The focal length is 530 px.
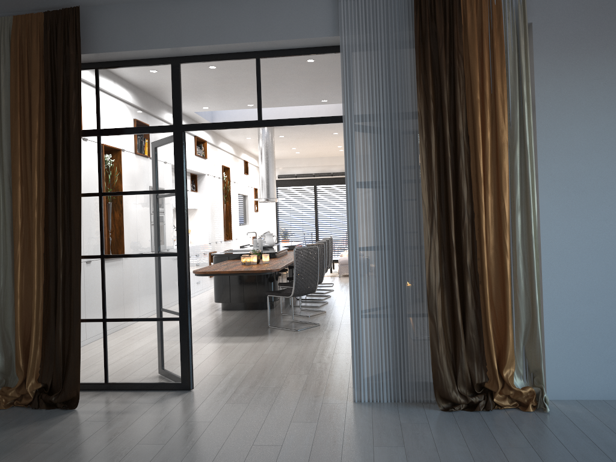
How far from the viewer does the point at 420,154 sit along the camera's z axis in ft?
12.2

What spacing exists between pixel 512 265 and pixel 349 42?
2.00 m

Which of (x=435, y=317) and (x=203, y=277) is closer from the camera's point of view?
(x=435, y=317)

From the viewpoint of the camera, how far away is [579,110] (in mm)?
3790

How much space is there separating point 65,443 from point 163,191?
1.93 metres

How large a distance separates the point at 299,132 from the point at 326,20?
8.06m

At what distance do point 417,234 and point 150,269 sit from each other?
2.16 meters

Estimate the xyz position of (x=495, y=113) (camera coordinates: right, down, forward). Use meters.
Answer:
(1.33, -0.73, 3.76)

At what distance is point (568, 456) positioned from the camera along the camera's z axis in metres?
2.91

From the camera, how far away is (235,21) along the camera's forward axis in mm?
4059

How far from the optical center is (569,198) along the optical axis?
12.4ft

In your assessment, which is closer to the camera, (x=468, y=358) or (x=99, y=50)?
(x=468, y=358)

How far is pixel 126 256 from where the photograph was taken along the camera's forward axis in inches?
172

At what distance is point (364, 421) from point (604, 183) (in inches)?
92.8

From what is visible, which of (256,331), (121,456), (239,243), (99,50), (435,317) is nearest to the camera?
(121,456)

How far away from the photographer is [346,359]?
5.10 metres

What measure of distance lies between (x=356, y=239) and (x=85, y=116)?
2469 millimetres

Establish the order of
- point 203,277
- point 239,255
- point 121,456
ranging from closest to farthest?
point 121,456 → point 239,255 → point 203,277

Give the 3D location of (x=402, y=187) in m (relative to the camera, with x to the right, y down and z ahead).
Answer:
(0.68, -0.21, 3.87)

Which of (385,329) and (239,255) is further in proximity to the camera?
(239,255)

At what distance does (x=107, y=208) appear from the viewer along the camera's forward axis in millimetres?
4389

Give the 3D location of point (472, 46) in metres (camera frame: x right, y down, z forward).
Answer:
(1.16, -1.21, 3.78)

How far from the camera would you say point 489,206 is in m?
3.76
